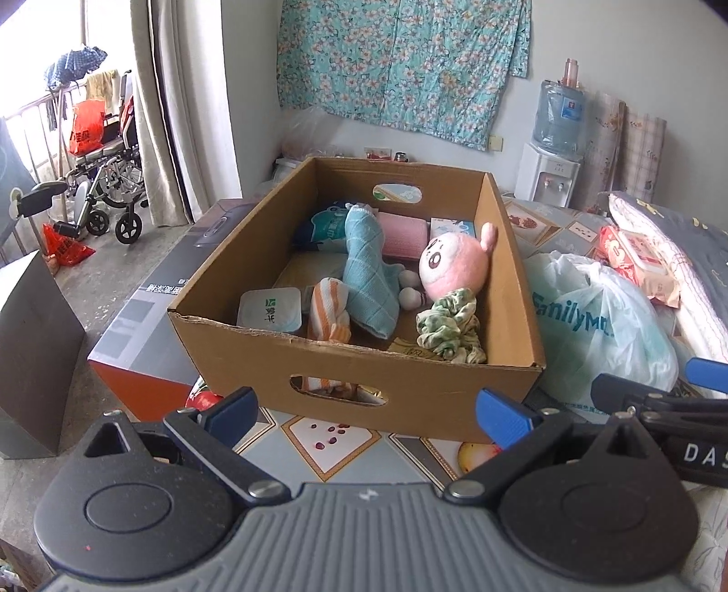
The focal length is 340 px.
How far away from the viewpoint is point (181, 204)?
4.851 feet

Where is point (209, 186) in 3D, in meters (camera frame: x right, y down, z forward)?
(-0.781, -0.614, 1.485)

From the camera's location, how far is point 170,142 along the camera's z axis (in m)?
1.25

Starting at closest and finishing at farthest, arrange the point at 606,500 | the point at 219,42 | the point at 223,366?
the point at 606,500, the point at 223,366, the point at 219,42

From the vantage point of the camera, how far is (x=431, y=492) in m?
0.06

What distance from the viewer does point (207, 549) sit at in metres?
0.04

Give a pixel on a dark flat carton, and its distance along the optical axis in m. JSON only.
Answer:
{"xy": [150, 319], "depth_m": 0.466}

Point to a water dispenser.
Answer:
(553,173)

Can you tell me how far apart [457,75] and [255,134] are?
1101 mm

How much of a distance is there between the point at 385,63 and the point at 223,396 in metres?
1.81

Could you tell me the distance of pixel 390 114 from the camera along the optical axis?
1651mm

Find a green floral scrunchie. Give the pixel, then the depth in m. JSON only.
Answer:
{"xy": [448, 326], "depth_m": 0.325}

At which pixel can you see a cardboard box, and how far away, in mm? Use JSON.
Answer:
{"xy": [273, 360], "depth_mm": 248}

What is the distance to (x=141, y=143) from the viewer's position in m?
1.21

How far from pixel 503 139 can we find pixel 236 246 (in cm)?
182.3

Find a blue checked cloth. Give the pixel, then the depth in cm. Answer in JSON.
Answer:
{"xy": [366, 278], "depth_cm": 37.0}

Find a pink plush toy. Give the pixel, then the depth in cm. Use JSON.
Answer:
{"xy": [453, 267], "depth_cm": 36.6}

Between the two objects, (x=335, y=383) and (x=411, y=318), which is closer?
(x=335, y=383)

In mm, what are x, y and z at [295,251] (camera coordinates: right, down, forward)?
(-103, -84, 476)

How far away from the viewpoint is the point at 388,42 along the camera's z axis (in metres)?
1.37

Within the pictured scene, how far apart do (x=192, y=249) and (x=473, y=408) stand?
0.60 metres

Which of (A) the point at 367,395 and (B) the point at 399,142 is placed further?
(B) the point at 399,142

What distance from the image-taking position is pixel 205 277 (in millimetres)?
284
